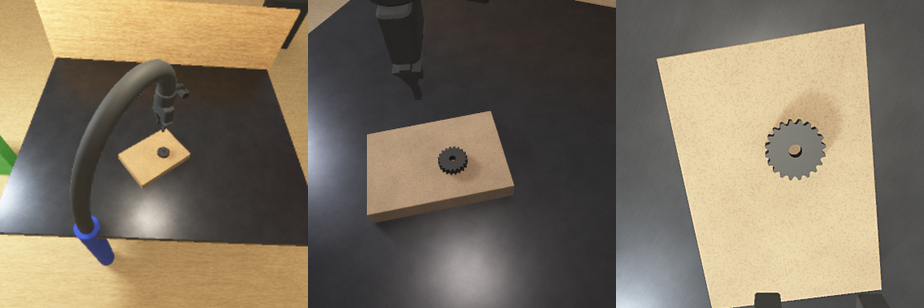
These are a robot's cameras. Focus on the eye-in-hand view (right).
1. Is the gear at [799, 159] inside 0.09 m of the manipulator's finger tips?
no
